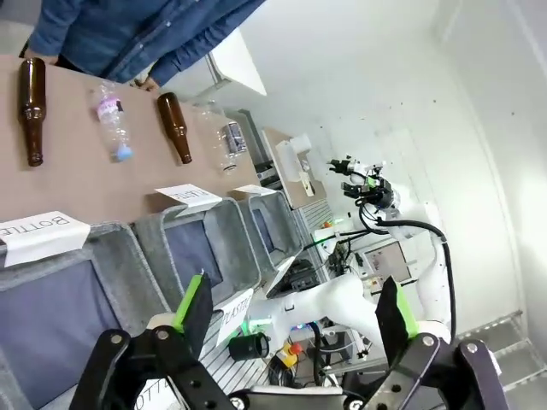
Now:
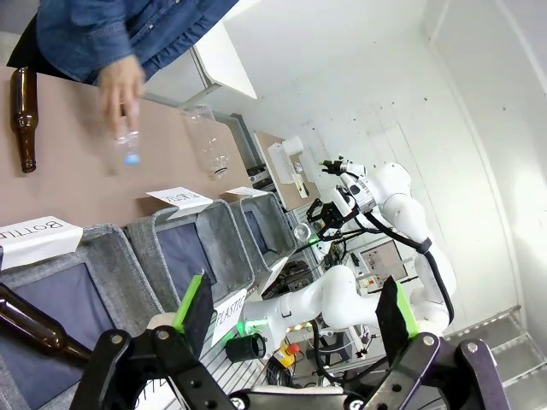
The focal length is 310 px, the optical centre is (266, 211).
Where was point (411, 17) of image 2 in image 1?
[423, 18]
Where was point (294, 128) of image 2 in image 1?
[302, 126]
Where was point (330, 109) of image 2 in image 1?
[339, 108]
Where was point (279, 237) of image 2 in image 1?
[285, 235]
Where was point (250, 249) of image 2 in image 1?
[258, 248]
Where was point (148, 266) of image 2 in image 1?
[155, 264]
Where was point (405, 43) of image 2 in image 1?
[416, 44]
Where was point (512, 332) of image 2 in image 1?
[513, 337]
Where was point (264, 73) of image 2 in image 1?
[274, 70]
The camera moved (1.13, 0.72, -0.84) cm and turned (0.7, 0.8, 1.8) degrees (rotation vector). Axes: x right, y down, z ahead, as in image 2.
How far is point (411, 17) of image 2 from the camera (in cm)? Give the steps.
In image 1: (423, 18)
Lens distortion: too large to triangulate
Estimated depth ~ 243.8 cm
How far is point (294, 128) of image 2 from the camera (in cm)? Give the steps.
In image 1: (302, 126)
Lens distortion: small
Corrected for the turn = (302, 126) rotated by (-0.7, -0.8, -1.8) degrees = (295, 129)
Disparity in x = 295 - 294 = 1 px, too small to triangulate
Estimated depth ~ 325.8 cm
